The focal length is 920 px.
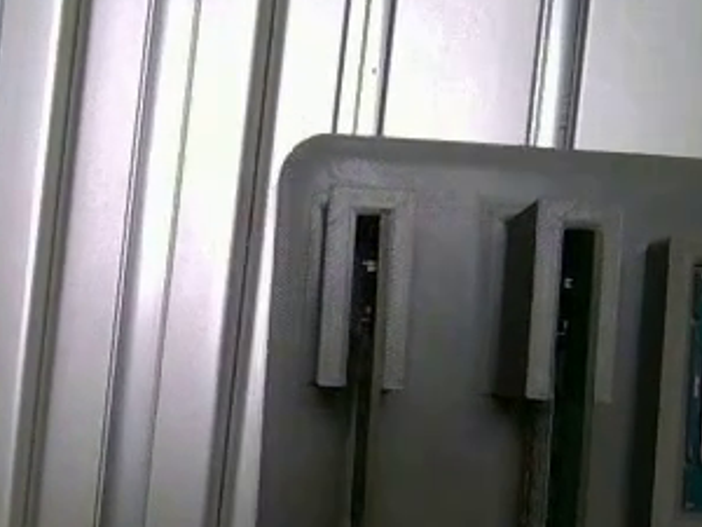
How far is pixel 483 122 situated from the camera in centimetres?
19.8

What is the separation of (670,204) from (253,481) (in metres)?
0.099

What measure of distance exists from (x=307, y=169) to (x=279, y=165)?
13 mm

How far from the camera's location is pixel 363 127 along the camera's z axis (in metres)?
0.198

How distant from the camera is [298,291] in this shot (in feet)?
0.588

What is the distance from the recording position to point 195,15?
199 mm

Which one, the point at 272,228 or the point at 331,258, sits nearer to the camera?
the point at 331,258

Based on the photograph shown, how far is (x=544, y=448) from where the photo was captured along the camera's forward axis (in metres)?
0.169

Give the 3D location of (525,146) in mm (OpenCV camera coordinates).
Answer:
(34, -22, 188)

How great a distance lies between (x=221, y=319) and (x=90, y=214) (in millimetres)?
35

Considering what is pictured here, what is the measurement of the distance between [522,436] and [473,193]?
4.8cm

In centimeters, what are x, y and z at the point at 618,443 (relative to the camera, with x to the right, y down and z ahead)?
(5.2, 3.5, 18.0)

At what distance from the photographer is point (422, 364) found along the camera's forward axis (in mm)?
180

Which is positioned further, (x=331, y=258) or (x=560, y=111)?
(x=560, y=111)

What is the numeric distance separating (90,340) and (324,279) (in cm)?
5.7

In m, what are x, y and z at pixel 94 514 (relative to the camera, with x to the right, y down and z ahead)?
(-0.053, 0.052, 0.183)

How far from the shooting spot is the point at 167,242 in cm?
19.2

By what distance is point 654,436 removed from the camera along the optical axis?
177 mm

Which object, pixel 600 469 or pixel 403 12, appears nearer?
pixel 600 469

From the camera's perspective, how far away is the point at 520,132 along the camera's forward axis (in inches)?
7.81
